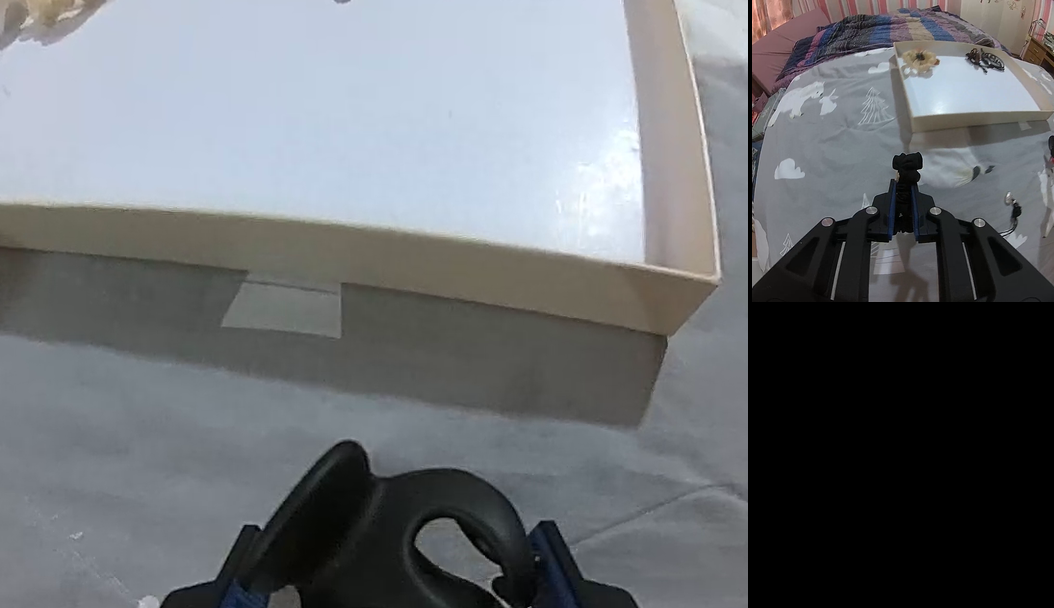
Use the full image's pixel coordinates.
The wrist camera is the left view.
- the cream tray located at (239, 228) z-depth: 15.2 cm
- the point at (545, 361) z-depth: 15.8 cm
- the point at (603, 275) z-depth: 13.7 cm
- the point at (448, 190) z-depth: 18.5 cm
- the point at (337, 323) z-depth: 16.7 cm
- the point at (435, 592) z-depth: 8.8 cm
